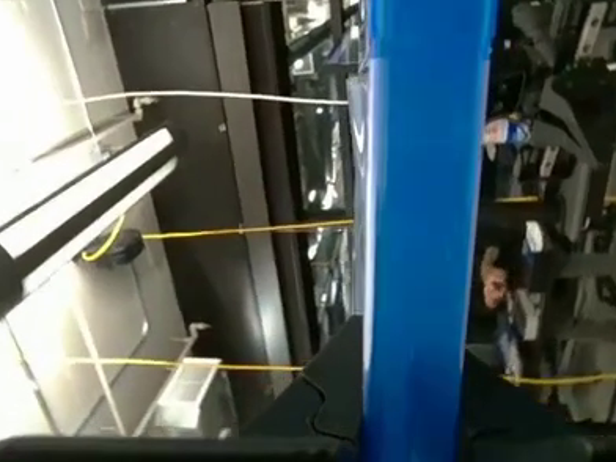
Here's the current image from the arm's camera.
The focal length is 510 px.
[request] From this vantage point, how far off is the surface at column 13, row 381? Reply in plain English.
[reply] Somewhere near 8.4 ft.
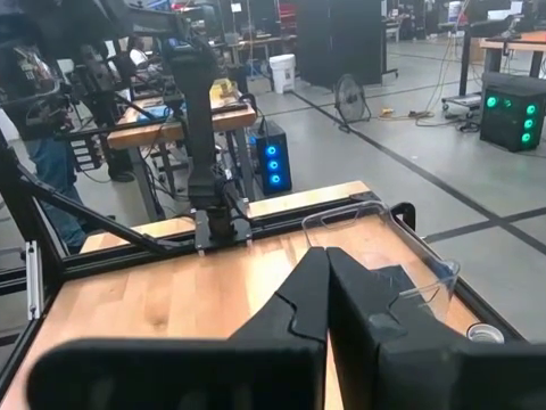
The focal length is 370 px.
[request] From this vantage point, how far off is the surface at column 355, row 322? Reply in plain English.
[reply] Somewhere near 0.2 ft.
